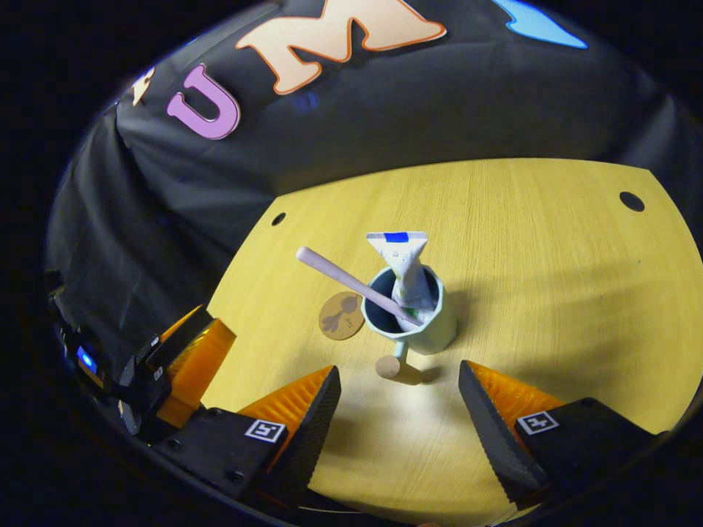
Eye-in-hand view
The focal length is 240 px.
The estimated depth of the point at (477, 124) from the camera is 34.0 cm.
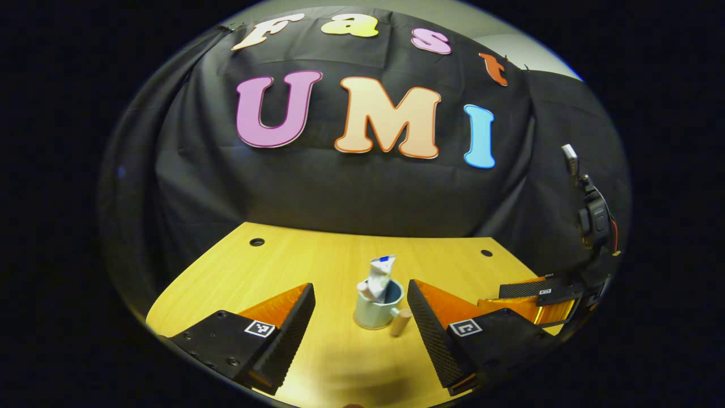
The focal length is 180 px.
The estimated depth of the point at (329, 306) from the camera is 33.2 cm.
